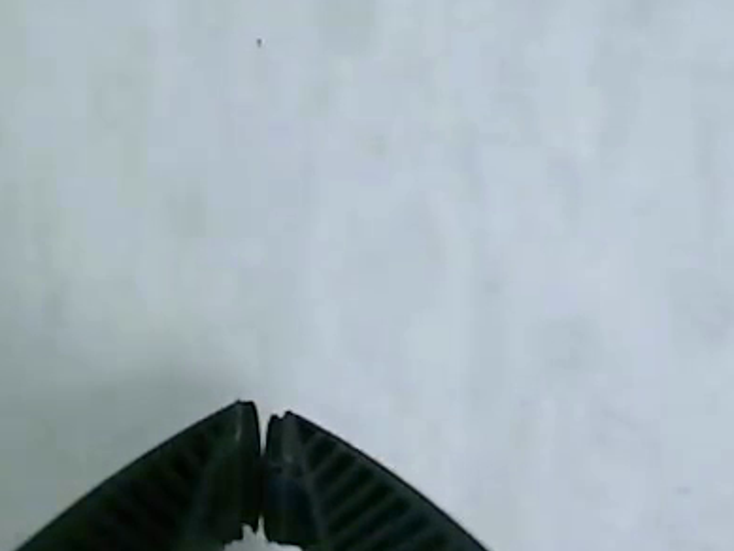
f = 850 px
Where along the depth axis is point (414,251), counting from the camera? roughly 139 mm
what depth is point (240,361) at roughly 134 mm
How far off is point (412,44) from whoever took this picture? roughly 142 mm
